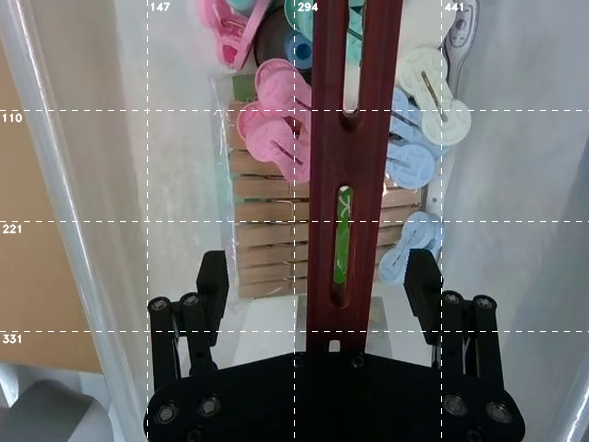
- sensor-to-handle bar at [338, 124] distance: 11.7cm
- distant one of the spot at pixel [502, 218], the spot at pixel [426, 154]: the spot at pixel [502, 218]
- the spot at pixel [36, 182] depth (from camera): 35.7cm
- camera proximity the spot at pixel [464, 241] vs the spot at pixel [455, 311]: the spot at pixel [455, 311]
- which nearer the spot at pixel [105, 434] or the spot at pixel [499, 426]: the spot at pixel [499, 426]
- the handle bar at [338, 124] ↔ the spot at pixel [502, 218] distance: 19.8cm
